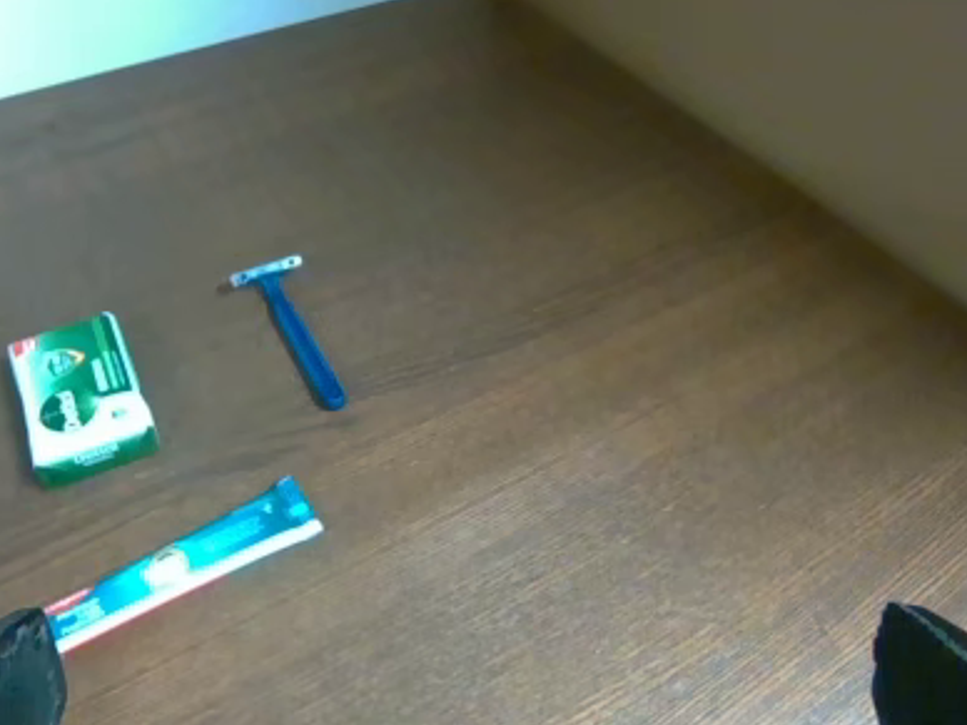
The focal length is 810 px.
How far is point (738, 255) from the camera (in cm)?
53.6
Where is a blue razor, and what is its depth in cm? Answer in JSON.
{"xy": [262, 275], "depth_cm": 49.8}
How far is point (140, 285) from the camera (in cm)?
49.9
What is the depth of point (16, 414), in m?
0.430
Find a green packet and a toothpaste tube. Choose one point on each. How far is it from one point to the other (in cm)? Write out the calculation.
Green packet: pixel (85, 412), depth ≈ 39.9 cm
Toothpaste tube: pixel (272, 521), depth ≈ 38.2 cm
Difference across the image ≈ 10.9 cm
Depth difference = 39.9 - 38.2 = 1.7 cm
Straight-line distance = sqrt(difference across the image^2 + depth difference^2) = sqrt(10.9^2 + 1.7^2) = 11.0 cm
